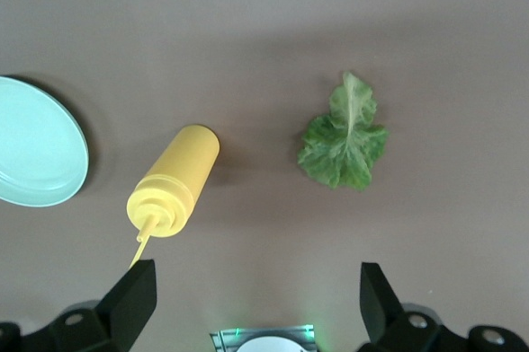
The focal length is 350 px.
Q: The leaf won't move. To reach it, does the yellow squeeze bottle go up or down in the image?
A: up
Q: fingertips to the right of the leaf? Return a boolean.
A: false
Q: Horizontal centring check: should the yellow squeeze bottle move left or right, with the camera held still?
A: right
